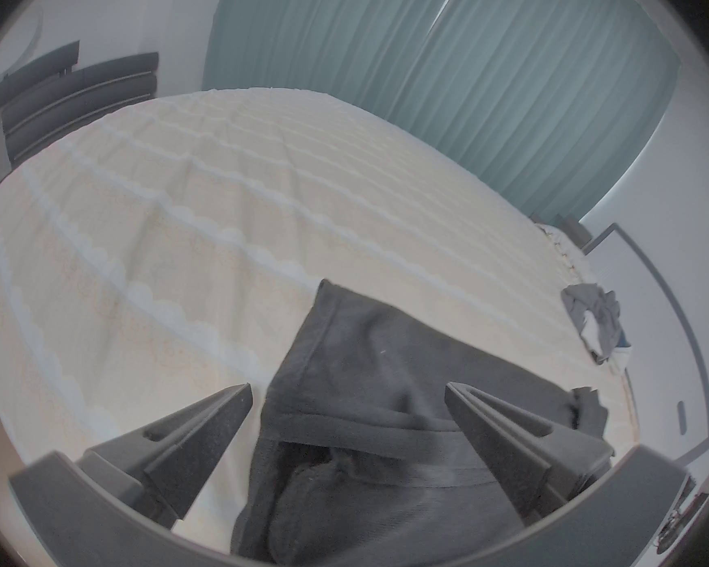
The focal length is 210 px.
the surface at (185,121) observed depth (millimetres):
233
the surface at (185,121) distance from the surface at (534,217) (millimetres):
2000
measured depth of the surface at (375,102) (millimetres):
1123
